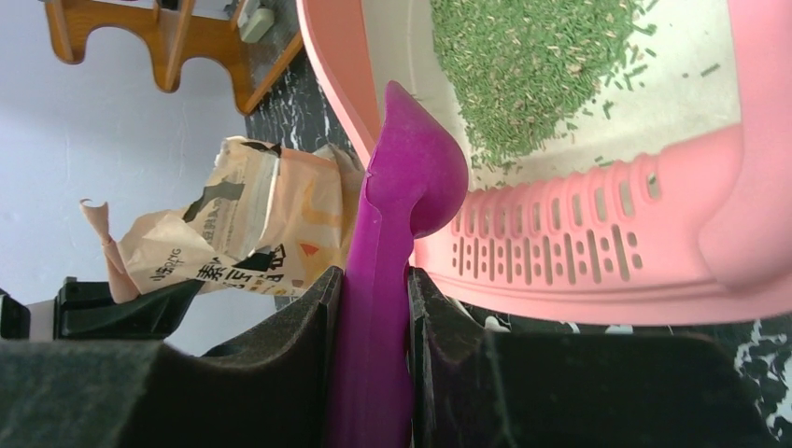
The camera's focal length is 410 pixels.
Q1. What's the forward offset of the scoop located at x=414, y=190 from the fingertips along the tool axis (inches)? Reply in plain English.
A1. Counting only the direction the gripper points, the scoop located at x=414, y=190 is ahead of the jaw tips by 1.3 in.

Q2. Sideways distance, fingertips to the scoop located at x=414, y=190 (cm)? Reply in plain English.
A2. The sideways correction needed to align the end effector with the scoop located at x=414, y=190 is 1.5 cm to the right.

